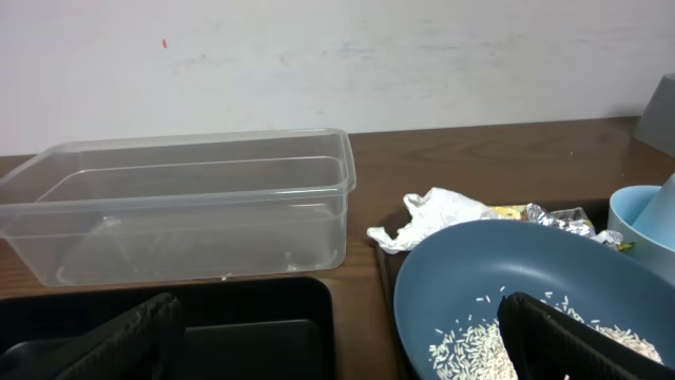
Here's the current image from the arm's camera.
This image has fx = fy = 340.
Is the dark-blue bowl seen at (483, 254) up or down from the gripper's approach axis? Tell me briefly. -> You'd move down.
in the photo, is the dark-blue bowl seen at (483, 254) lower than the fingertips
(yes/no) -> No.
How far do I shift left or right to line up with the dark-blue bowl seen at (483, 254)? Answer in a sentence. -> The horizontal offset in the image from the tool tip to the dark-blue bowl seen at (483, 254) is 13 cm right.
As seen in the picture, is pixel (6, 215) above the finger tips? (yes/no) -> Yes.
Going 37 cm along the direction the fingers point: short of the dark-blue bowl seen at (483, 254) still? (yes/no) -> No
